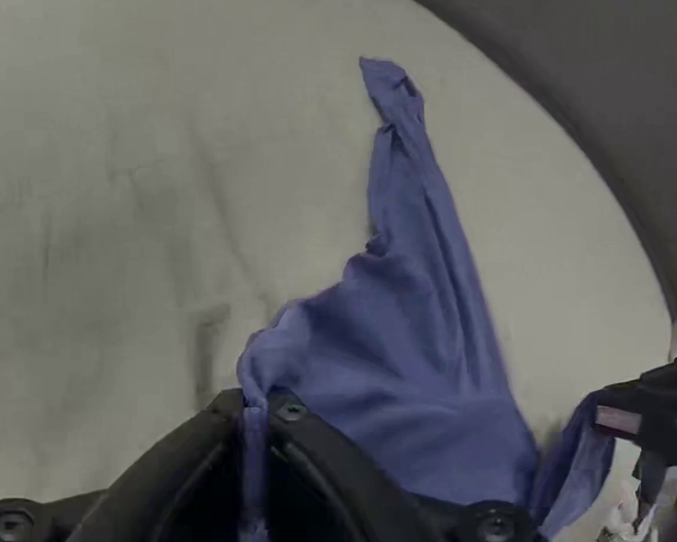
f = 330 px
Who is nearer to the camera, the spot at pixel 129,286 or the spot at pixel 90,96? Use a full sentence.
Between the spot at pixel 90,96 and the spot at pixel 129,286, the nearer to the camera turns out to be the spot at pixel 129,286.
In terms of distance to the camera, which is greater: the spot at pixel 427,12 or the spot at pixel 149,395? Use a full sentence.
Of the pair the spot at pixel 427,12 and the spot at pixel 149,395, the one farther out is the spot at pixel 427,12.
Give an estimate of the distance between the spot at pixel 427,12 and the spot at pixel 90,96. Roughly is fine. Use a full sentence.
From the spot at pixel 427,12 to the spot at pixel 90,96 it is 92 cm.
